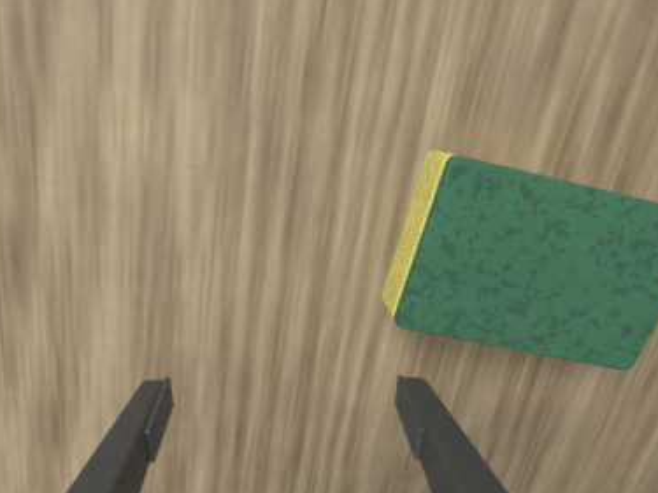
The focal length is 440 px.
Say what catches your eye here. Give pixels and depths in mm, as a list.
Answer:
- sponge (537, 262): 176 mm

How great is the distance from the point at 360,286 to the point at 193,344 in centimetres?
8.1

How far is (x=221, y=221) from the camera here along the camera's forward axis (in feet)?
0.601

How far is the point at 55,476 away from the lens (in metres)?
0.208

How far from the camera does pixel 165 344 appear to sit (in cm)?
19.5

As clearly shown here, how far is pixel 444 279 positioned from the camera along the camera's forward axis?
17.3 centimetres

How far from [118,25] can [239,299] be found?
0.115 meters

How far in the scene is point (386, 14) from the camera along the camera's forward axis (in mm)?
170

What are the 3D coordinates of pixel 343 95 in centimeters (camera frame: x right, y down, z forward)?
(0.5, -5.7, 17.6)

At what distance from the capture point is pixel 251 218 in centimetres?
18.4

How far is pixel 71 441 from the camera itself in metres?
0.203

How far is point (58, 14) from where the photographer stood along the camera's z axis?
154 mm

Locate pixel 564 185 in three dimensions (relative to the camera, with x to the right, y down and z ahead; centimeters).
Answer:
(8.3, -2.1, 16.8)
